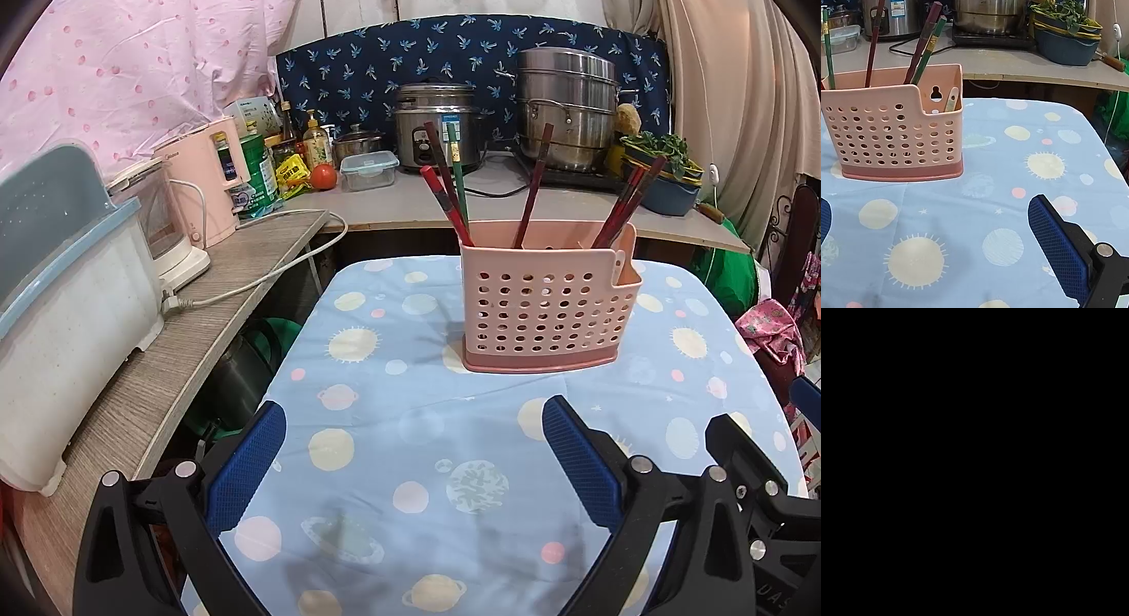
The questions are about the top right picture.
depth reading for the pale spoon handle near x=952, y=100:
32.6 cm
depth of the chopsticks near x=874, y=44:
27.2 cm
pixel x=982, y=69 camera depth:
60.3 cm
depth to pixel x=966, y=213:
30.1 cm
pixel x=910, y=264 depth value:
24.2 cm
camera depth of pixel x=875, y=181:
33.0 cm
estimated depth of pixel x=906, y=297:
21.2 cm
